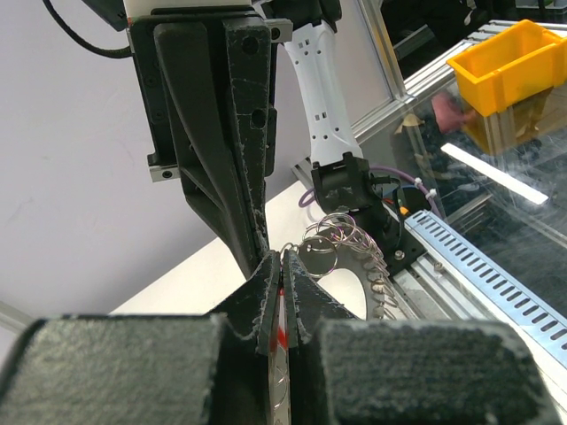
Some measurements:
measured depth of the surface at (90, 121): 62.2 centimetres
nearer the camera, the surface at (499, 205) or the surface at (21, 133): The surface at (499, 205)
dist the surface at (499, 205) to the surface at (389, 198): 16.4 centimetres
distance camera to the surface at (389, 198): 58.6 centimetres
the surface at (31, 114) camera range: 58.8 centimetres
camera-nearest of the surface at (403, 27) and the surface at (59, 386): The surface at (59, 386)
direct distance the surface at (90, 121)–the surface at (403, 27): 199.0 centimetres
